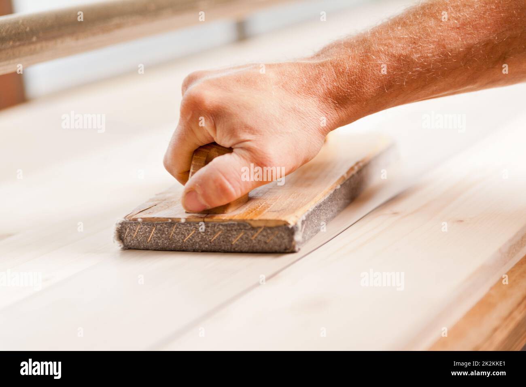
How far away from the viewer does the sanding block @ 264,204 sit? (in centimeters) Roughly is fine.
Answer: 55cm
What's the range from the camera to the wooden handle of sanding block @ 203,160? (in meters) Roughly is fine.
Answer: 0.57m
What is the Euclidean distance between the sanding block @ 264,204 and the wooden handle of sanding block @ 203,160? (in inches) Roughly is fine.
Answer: 2in
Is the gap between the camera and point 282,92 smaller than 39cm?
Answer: no
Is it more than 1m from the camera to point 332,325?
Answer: no
